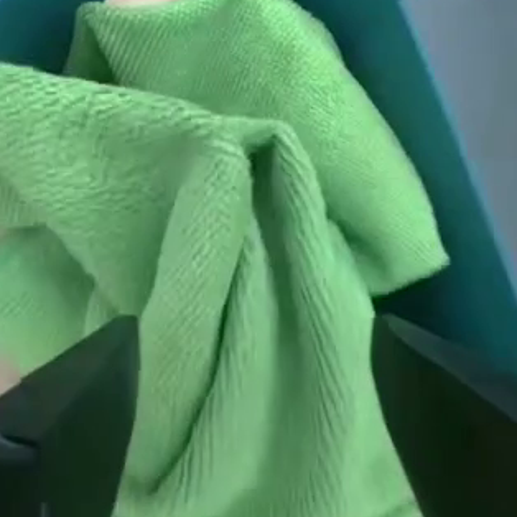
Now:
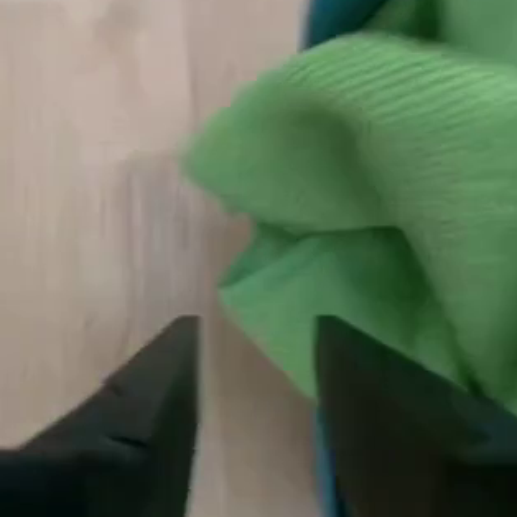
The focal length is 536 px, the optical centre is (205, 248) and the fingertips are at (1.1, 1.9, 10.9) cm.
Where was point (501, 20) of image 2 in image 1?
[141, 52]
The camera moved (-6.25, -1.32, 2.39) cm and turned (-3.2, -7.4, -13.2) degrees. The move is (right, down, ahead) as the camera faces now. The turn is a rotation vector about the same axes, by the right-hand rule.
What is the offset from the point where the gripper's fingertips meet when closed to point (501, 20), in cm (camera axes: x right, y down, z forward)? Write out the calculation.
Match in image 1: (141, 52)
Lens distortion: small
Without the rotation = (141, 52) rotated by (3.2, 7.4, 13.2) degrees = (260, 16)
Parallax in x = 260 - 501 = -241 px
Pixels from centre = 260 - 205 = 55 px
Depth = (focal length * move right - pixels from centre * move ahead) / parallax = (536 * (-6.25) - 55 * 2.39) / (-241) = (-3350 - 131.45) / (-241) = -3481.45 / (-241) = 14.4 cm
Right of the camera = (x - centre x) * depth / focal length = (501 - 205) * 14.4 / 536 = 8.0 cm
Down from the camera = (y - centre y) * depth / focal length = (20 - 248) * 14.4 / 536 = -6.1 cm
From the fingertips = (right, down, depth) - fingertips = (8.0, -6.1, 14.4) - (1.1, 1.9, 10.9) = (6.9, -8.0, 3.5) cm
Between the fingers? no
